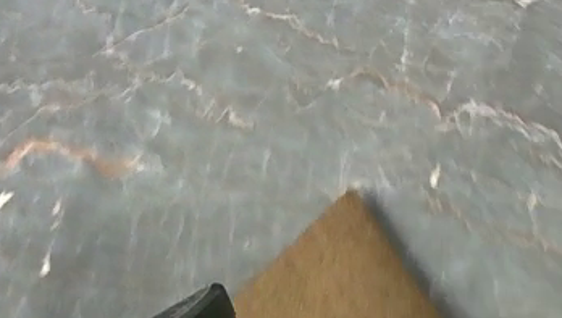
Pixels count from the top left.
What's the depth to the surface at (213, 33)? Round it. approximately 29 centimetres
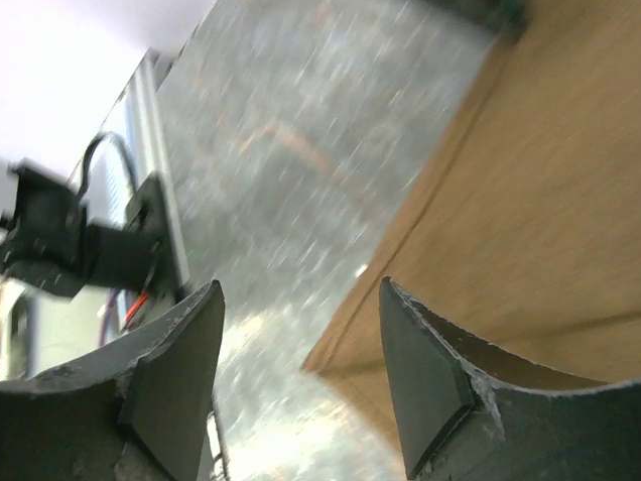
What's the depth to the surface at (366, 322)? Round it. approximately 23 centimetres
